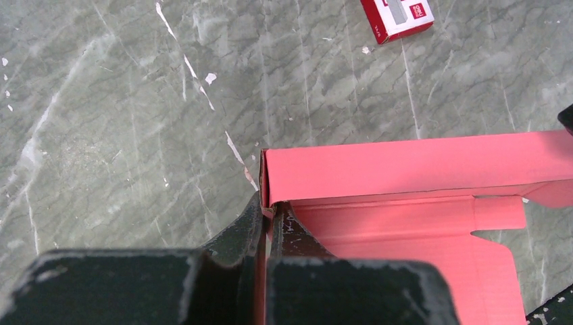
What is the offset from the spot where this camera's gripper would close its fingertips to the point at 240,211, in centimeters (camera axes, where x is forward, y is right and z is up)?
(4.3, -2.4, -1.4)

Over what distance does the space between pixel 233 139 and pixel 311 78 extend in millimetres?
69

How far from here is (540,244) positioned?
21.3 centimetres

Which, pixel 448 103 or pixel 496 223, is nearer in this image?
pixel 496 223

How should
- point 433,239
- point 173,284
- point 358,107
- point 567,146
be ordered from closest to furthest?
point 173,284 < point 567,146 < point 433,239 < point 358,107

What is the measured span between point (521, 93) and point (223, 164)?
9.06 inches

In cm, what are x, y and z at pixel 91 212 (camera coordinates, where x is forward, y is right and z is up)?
(18.2, -12.2, -3.0)

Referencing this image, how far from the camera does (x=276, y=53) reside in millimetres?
202

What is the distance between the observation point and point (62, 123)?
18.4 centimetres

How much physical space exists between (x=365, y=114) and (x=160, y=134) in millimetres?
140

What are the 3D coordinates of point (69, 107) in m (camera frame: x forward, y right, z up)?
(0.185, -0.139, 0.036)

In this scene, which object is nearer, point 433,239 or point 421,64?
point 433,239

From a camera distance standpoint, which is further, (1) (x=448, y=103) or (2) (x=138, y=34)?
(1) (x=448, y=103)

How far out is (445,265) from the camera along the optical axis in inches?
6.87

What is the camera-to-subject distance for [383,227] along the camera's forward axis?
0.179 meters

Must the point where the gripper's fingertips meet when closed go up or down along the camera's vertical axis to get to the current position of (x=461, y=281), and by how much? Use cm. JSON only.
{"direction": "down", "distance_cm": 5.2}

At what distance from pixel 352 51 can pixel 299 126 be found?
0.068 meters

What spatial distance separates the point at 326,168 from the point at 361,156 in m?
0.014

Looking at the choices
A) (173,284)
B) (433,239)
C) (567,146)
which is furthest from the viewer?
(433,239)

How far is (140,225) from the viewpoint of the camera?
0.185 m

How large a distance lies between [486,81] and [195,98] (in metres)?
0.214

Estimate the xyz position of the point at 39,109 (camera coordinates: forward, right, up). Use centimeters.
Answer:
(18.3, -15.6, 3.5)

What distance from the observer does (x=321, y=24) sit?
8.16 inches

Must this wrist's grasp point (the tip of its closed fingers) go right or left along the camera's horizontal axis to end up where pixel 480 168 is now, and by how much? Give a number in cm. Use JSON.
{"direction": "right", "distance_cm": 7.8}

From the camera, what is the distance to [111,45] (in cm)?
19.1

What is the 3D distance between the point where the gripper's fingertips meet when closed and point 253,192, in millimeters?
47

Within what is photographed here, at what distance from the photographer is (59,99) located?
18.5 cm
